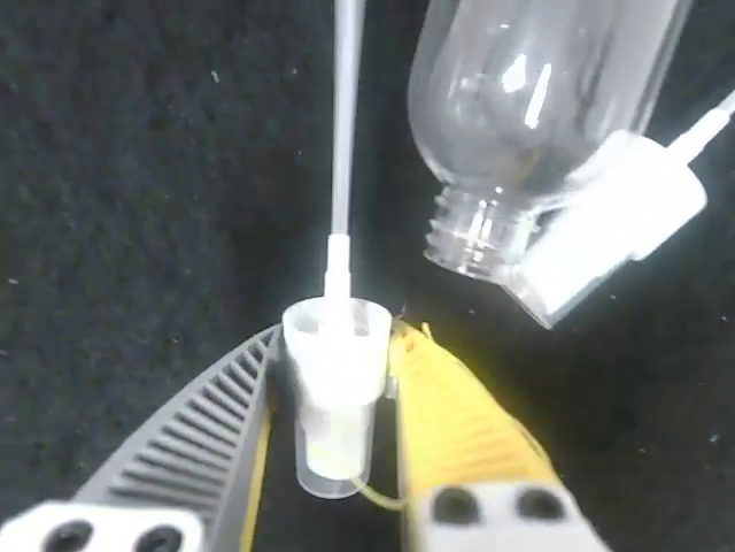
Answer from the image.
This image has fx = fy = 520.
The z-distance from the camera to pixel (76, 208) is twelve centimetres.
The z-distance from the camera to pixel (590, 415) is fourteen centimetres.
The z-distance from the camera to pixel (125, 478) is eight centimetres.
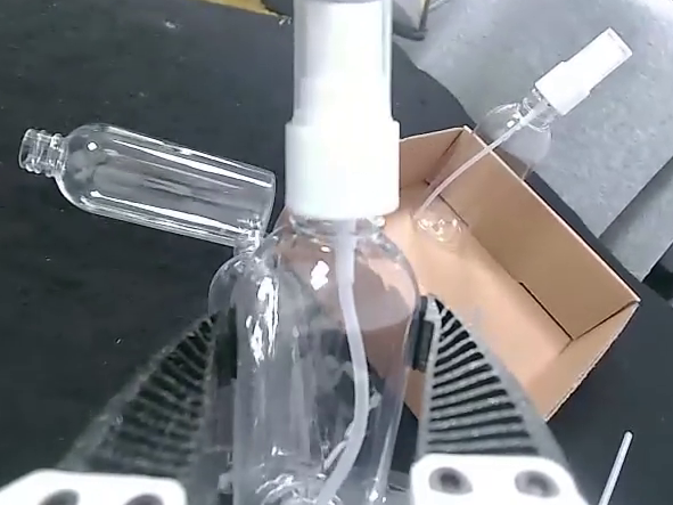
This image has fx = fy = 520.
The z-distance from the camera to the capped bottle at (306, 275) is twelve centimetres.
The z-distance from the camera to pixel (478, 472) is eight centimetres.
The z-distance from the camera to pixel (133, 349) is twenty-two centimetres.
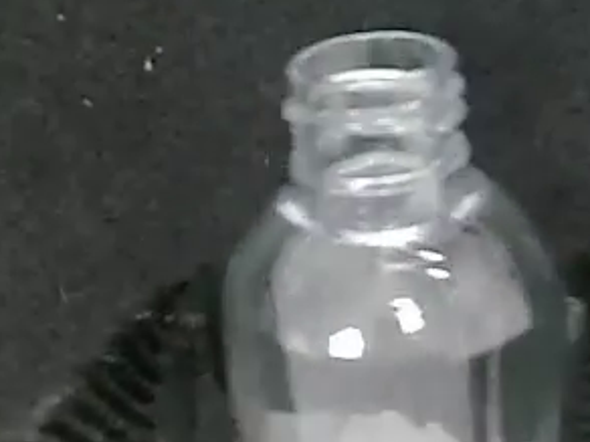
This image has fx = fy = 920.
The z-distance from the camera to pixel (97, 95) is thirteen centimetres.
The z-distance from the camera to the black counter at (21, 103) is thirteen centimetres.
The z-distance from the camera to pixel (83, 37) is twelve centimetres.
